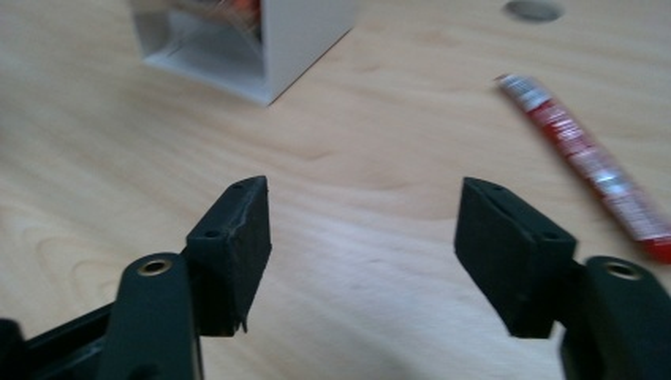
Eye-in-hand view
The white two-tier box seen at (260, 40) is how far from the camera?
Looks like 22.3 centimeters.
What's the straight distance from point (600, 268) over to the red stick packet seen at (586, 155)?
I'd say 15.7 centimeters.
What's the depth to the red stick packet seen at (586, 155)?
The depth is 18.9 centimeters.
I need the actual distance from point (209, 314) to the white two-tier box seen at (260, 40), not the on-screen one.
I'd say 19.6 centimeters.
